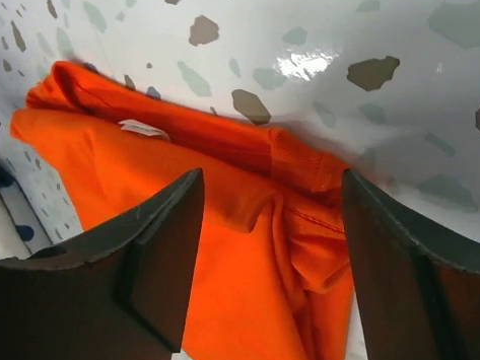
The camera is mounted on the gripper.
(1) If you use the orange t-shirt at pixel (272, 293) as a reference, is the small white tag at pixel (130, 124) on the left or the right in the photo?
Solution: left
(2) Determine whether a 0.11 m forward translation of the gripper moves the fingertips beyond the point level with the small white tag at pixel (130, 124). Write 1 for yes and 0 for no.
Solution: 1
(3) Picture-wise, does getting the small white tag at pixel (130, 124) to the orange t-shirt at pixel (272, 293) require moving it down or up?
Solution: down
